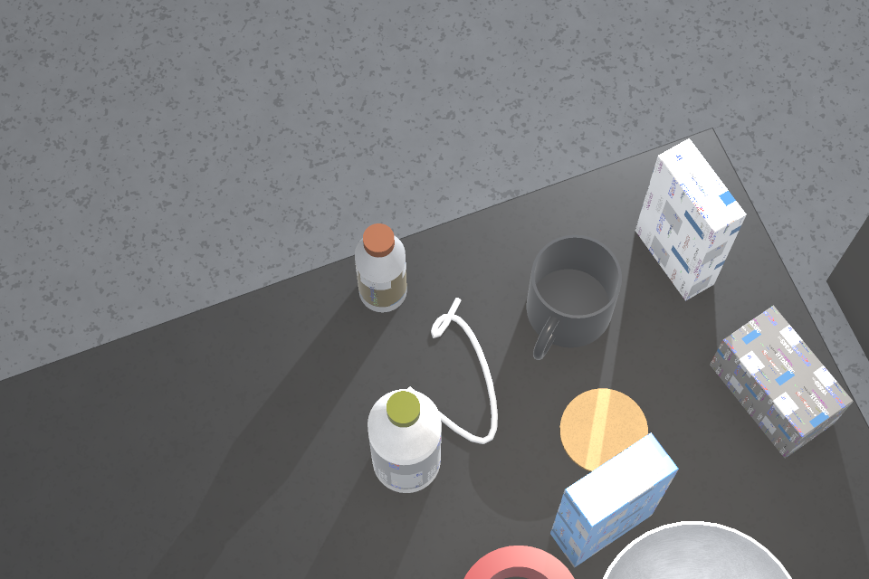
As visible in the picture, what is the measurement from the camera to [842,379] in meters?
1.497

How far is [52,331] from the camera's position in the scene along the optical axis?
92.29 inches

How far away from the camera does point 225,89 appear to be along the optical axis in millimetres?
2509

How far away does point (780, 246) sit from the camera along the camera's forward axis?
240.1 centimetres

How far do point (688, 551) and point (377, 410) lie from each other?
327 millimetres

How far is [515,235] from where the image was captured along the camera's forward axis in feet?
5.108

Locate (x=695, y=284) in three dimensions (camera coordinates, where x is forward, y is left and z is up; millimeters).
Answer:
(1493, -263, 5)

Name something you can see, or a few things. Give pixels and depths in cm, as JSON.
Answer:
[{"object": "coaster", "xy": [600, 427], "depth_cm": 147.4}]

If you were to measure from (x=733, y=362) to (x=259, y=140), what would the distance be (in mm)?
1226

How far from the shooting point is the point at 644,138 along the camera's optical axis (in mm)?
2474

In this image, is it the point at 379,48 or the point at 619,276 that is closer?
the point at 619,276

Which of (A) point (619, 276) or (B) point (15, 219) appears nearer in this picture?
(A) point (619, 276)

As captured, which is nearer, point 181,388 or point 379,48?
point 181,388

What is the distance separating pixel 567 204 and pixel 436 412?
0.328 meters

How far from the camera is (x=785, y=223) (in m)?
2.416

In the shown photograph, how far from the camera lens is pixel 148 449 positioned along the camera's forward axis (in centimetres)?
146.9

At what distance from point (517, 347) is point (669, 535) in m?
0.252

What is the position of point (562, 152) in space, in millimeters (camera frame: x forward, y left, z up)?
(2464, -213, 228)
